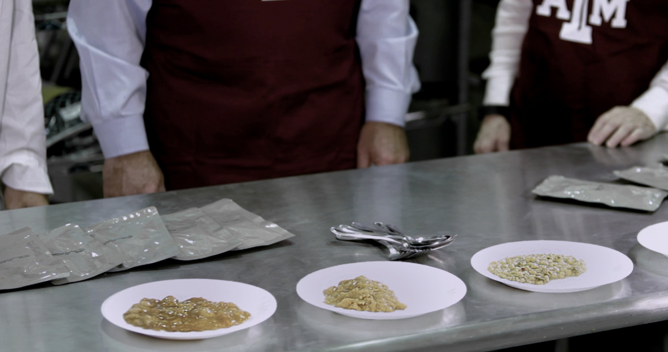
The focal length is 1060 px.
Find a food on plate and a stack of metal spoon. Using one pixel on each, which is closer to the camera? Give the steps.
Food on plate: pixel (184, 315), depth ~ 128.1 cm
Stack of metal spoon: pixel (393, 240), depth ~ 152.4 cm
Compare the depths: 128.1 < 152.4
Answer: food on plate
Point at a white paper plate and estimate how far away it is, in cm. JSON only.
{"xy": [190, 290], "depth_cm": 137.1}
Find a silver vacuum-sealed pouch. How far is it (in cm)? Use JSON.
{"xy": [245, 224], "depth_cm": 160.2}
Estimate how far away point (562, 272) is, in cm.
139.6
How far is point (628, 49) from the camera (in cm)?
234.4
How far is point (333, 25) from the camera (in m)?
2.204
